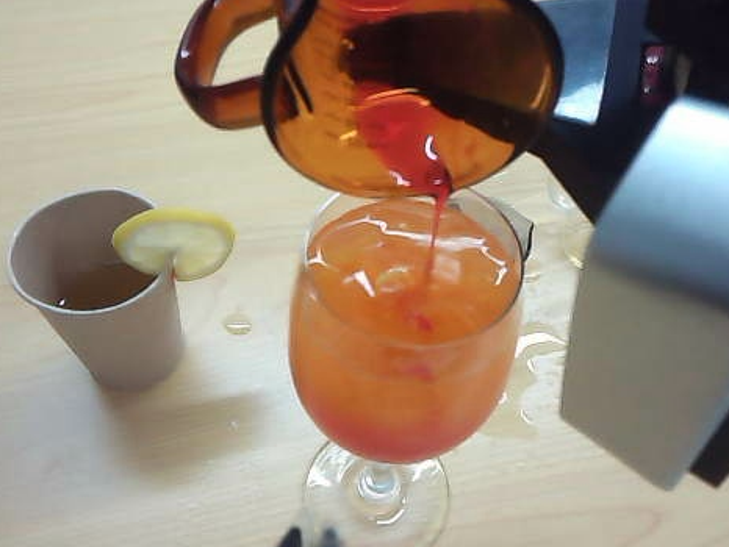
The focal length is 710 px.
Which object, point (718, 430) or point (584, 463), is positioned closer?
point (718, 430)

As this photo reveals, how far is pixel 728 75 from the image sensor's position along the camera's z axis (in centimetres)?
12.7

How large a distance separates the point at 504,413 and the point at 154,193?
0.895 ft

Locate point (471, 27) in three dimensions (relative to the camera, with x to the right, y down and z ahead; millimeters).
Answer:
(20, -46, 133)

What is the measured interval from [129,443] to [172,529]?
0.053 metres

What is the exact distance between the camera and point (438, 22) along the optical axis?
136 mm

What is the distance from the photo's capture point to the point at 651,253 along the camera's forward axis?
0.077 m

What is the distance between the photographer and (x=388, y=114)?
15.4 cm

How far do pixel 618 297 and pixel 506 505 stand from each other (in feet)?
0.999

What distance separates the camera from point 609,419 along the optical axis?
11.2cm

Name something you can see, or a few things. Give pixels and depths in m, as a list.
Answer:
- grenadine (441, 182): 0.164 m
- lemon slice (174, 243): 0.328 m
- beige paper cup (100, 280): 0.389 m

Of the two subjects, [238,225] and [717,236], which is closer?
[717,236]

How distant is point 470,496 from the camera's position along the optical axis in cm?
36.6

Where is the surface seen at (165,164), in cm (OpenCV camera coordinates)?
(-13.9, -7.6, 50.1)

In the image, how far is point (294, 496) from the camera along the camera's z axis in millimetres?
363

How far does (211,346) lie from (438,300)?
0.783 feet

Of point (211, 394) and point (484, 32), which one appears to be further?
point (211, 394)

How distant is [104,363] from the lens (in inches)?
14.23
